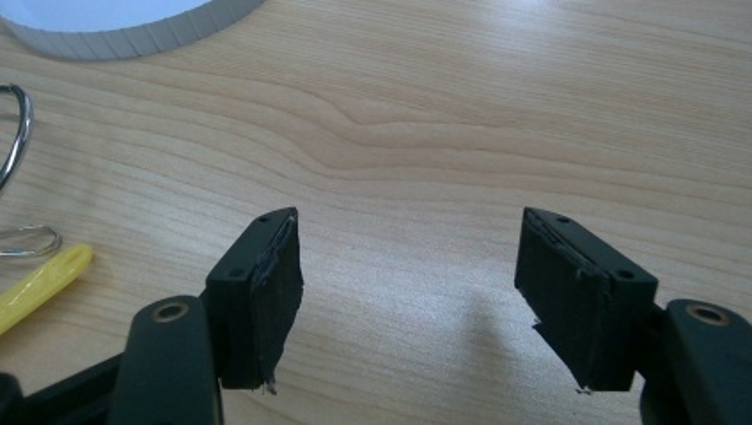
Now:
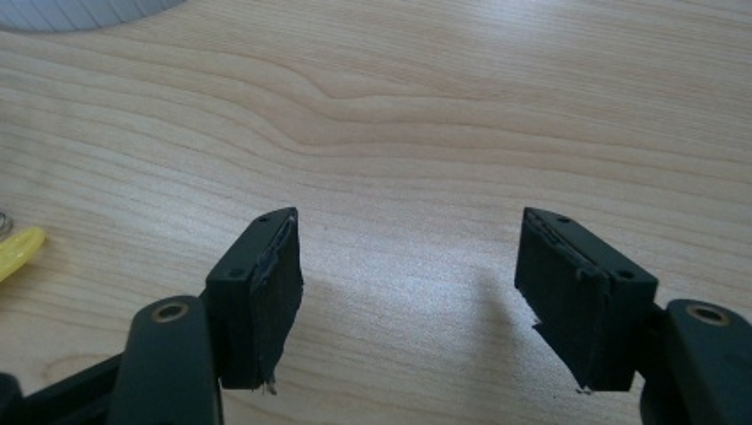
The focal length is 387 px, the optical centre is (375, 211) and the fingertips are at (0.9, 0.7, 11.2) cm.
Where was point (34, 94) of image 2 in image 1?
[80, 119]
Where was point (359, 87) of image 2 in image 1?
[383, 114]
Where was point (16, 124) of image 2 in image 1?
[64, 147]
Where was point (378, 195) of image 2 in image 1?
[403, 217]
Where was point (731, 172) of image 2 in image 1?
[742, 198]
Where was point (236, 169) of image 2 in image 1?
[268, 190]
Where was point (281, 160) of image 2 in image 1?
[310, 182]
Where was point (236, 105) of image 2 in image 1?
[267, 130]
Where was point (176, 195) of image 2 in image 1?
[212, 215]
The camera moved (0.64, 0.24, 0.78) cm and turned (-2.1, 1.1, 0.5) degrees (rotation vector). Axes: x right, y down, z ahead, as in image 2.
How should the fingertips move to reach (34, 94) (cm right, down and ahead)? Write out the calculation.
Match in image 1: (80, 119)
Lens distortion: small
Without the rotation = (80, 119) rotated by (2.1, -1.1, -0.5) degrees = (64, 105)
Parallax in x = 64 − 34 = 30 px
Pixels from centre = 64 − 375 = -311 px
Depth = (focal length × move right − pixels from centre × move ahead) ÷ parallax = (387 × 0.64 − (-311) × 0.78) ÷ 30 = (247.68 − (-242.58)) ÷ 30 = 490.26 ÷ 30 = 16.3 cm
Right of the camera ≈ -14.5 cm
Down from the camera ≈ -5.0 cm
Offset = (right, down, depth) − fingertips = (-14.5, -5.0, 16.3) − (0.9, 0.7, 11.2) = (-15.4, -5.7, 5.1) cm
If I closed now, would that point be between the fingertips? no
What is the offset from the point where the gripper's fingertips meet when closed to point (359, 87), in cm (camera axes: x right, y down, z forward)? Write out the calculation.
Match in image 1: (383, 114)
Lens distortion: small
Without the rotation = (383, 114) rotated by (2.1, -1.1, -0.5) degrees = (375, 99)
Parallax in x = 375 − 359 = 16 px
Pixels from centre = 375 − 375 = 0 px
Depth = (focal length × move right − pixels from centre × move ahead) ÷ parallax = (387 × 0.64 − 0 × 0.78) ÷ 16 = (247.68 − 0) ÷ 16 = 247.68 ÷ 16 = 15.5 cm
Right of the camera = (x − centre x) × depth ÷ focal length = (359 − 375) × 15.5 ÷ 387 = -0.6 cm
Down from the camera = (y − centre y) × depth ÷ focal length = (87 − 211) × 15.5 ÷ 387 = -5.0 cm
Offset = (right, down, depth) − fingertips = (-0.6, -5.0, 15.5) − (0.9, 0.7, 11.2) = (-1.5, -5.7, 4.3) cm
If I closed now, would that point be between the fingertips? no
